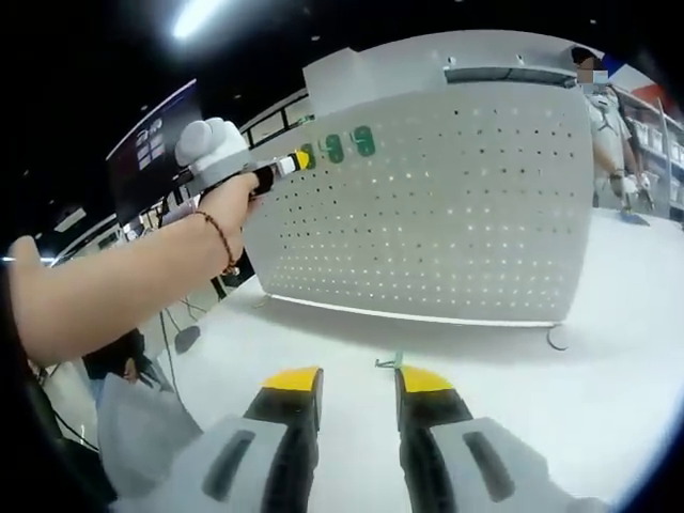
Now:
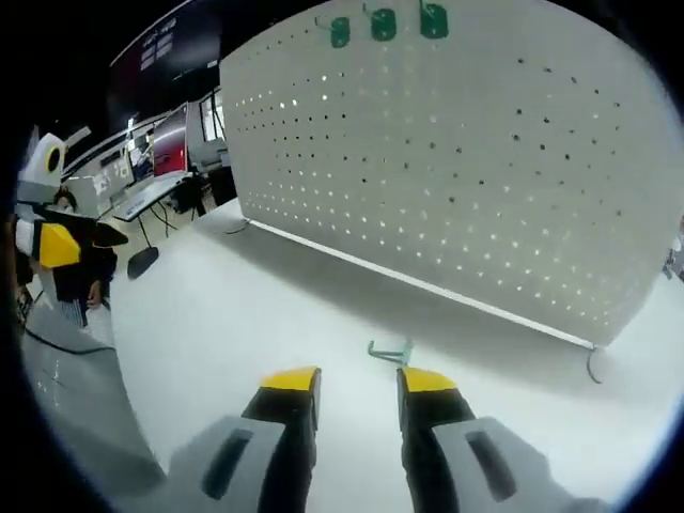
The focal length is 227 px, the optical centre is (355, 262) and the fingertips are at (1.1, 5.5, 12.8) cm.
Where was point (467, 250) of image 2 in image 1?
[439, 275]
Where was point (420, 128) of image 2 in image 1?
[388, 204]
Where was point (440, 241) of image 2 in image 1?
[420, 274]
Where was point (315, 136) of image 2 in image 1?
[310, 220]
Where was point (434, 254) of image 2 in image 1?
[418, 284]
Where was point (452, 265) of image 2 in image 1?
[433, 288]
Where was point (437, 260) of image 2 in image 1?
[422, 287]
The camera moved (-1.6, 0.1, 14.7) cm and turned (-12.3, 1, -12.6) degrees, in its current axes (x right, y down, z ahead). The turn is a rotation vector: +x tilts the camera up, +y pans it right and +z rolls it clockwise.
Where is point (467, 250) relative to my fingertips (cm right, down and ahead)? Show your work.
Match in image 1: (439, 275)
Lens distortion: too large to triangulate
Depth by eye ≈ 22.6 cm
Right of the camera ≈ 12.2 cm
Down from the camera ≈ -1.3 cm
From the fingertips = (right, down, depth) - fingertips = (12.2, -1.3, 22.6) - (1.1, 5.5, 12.8) = (11.1, -6.8, 9.8) cm
Is that point where the fingertips would close? no
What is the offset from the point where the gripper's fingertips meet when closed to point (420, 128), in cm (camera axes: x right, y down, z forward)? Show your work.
Match in image 1: (388, 204)
Lens distortion: too large to triangulate
Depth by eye ≈ 18.3 cm
Right of the camera ≈ 6.2 cm
Down from the camera ≈ -12.8 cm
From the fingertips = (right, down, depth) - fingertips = (6.2, -12.8, 18.3) - (1.1, 5.5, 12.8) = (5.1, -18.3, 5.5) cm
Is that point where the fingertips would close? no
